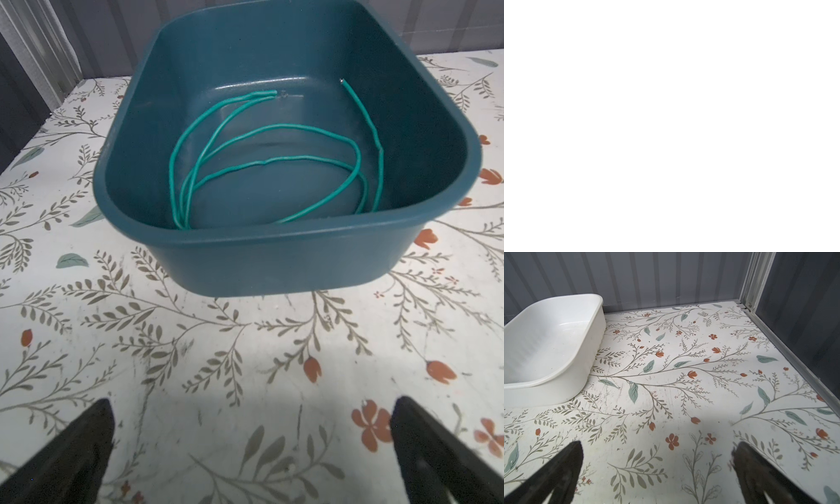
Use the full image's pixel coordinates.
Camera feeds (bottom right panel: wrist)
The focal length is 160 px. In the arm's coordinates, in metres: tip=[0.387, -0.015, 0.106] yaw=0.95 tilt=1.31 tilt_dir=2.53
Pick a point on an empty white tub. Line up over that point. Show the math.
Empty white tub: at (527, 389)
Spot straight below the gripper: (662, 490)
Gap right in the image ~ -0.160 m
Gap up in the image ~ 0.087 m
Image right, in the arm's axes = (cos(yaw), sin(yaw)) = (cos(0.95), sin(0.95)) = (0.582, 0.813)
Image up, in the arm's axes = (-sin(yaw), cos(yaw)) = (-0.813, 0.582)
Move = gap right * image right + gap up * image up = -0.160 * (0.582, 0.813) + 0.087 * (-0.813, 0.582) = (-0.164, -0.079) m
Goal = tip + move = (0.387, -0.015) + (-0.164, -0.079) = (0.223, -0.094) m
Length of the move = sqrt((-0.164)**2 + (-0.079)**2) = 0.182 m
Lined up before the move (within 0.02 m)? 0.182 >= 0.02, so no
